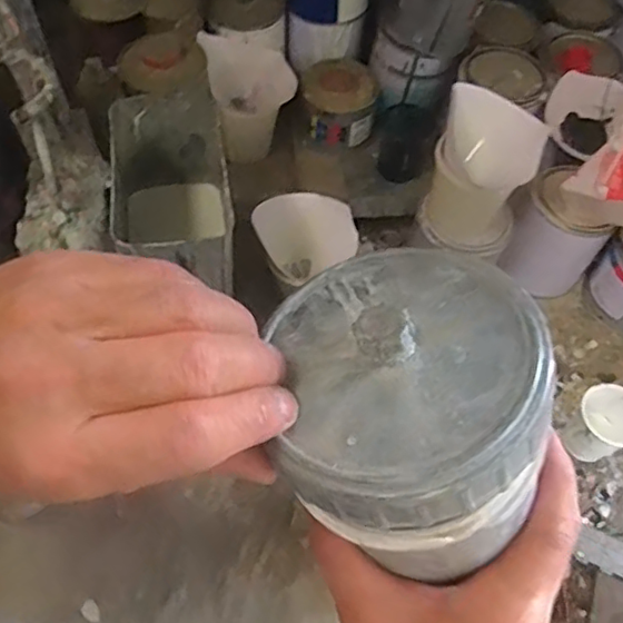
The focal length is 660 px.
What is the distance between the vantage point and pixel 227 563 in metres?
0.671

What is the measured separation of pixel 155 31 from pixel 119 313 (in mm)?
700

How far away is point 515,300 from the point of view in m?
0.217

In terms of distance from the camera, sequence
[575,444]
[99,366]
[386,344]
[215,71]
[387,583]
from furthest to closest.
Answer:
[215,71]
[575,444]
[387,583]
[386,344]
[99,366]

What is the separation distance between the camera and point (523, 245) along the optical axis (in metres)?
0.791

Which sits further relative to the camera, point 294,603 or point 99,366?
point 294,603

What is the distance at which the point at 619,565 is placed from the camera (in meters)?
0.549

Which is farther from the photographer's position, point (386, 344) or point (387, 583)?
point (387, 583)

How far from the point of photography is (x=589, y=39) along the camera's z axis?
839mm

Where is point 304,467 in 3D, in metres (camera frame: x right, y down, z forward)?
(-0.002, 0.047, 0.199)

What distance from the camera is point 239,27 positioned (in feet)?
2.733

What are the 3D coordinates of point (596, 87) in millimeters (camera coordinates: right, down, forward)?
(348, -273, 804)

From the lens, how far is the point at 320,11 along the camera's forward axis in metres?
0.853

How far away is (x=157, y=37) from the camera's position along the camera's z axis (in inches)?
30.01

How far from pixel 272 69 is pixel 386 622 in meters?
0.720

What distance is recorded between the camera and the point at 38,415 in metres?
0.169

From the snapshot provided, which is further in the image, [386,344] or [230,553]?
[230,553]

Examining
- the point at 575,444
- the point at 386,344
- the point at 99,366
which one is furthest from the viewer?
the point at 575,444

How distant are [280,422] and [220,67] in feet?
2.384

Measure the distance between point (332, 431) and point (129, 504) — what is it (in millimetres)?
546

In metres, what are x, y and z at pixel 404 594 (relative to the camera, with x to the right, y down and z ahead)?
(0.038, 0.115, 0.269)

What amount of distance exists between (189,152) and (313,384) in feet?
1.787

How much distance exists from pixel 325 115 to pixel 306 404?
67.8cm
